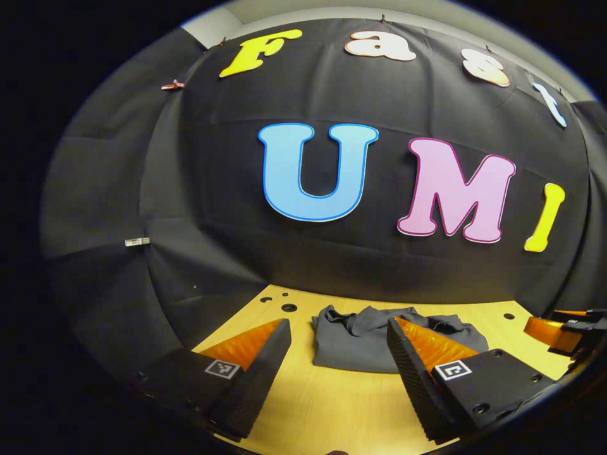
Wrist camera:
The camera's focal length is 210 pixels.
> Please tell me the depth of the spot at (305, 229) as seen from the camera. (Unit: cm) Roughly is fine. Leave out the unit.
60
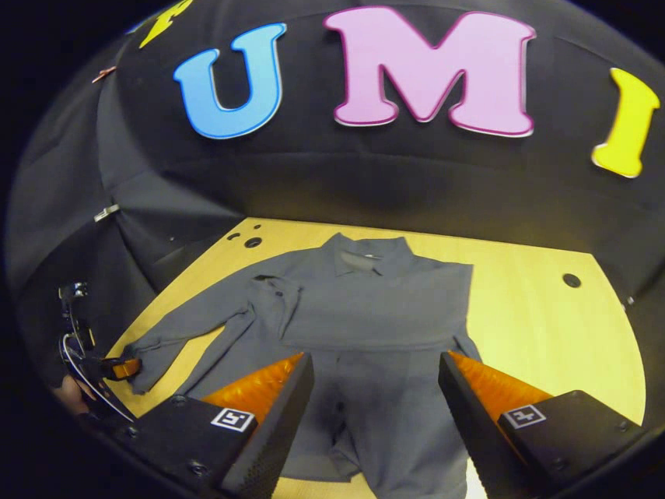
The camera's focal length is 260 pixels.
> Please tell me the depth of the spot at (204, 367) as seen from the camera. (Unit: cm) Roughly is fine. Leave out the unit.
34
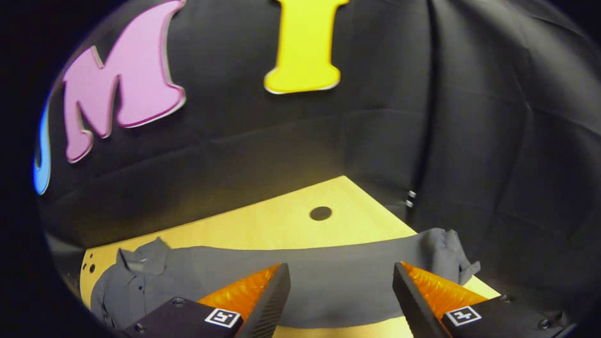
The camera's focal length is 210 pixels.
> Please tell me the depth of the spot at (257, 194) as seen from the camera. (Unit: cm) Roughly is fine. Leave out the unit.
49
